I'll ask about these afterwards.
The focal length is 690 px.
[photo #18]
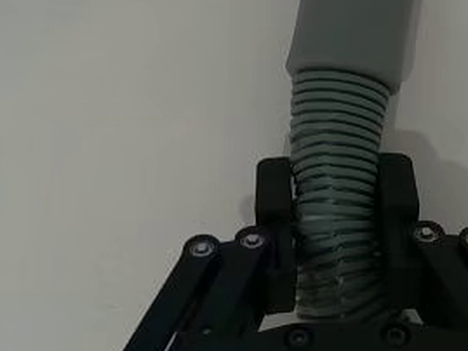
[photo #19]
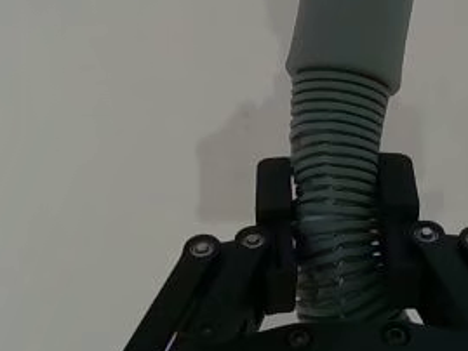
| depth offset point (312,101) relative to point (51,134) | -0.089 metres |
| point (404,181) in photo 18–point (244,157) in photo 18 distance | 0.041 metres |
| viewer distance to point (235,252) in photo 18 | 0.152 metres |
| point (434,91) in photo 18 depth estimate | 0.164 metres |
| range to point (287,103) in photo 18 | 0.173 metres |
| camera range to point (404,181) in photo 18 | 0.161 metres |
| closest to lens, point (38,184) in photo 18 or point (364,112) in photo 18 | point (364,112) in photo 18 |
